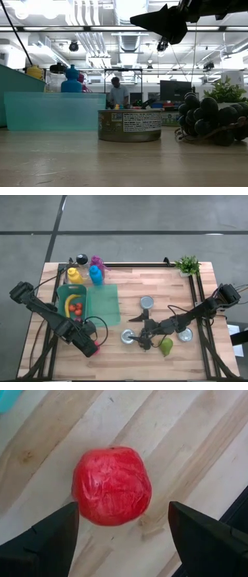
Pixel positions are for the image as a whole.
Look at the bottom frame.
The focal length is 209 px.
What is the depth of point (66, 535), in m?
0.082
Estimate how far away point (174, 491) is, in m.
0.269
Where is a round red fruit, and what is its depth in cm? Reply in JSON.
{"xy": [111, 486], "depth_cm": 17.5}
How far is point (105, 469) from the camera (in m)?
0.177
